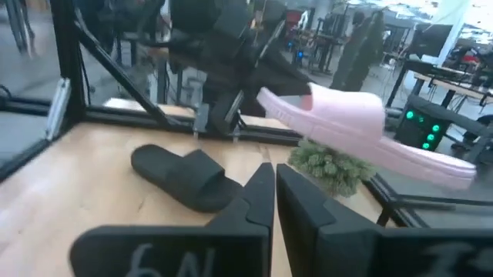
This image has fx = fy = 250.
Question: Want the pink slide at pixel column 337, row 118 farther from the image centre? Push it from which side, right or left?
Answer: left

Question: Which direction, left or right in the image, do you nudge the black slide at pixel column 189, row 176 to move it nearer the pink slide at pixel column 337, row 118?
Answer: right

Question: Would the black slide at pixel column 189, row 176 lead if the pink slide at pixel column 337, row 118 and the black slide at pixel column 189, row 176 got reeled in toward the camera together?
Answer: no

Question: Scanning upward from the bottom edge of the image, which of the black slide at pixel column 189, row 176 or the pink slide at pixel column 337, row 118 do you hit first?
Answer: the black slide

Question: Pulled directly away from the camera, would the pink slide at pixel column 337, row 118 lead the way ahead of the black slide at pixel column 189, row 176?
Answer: no

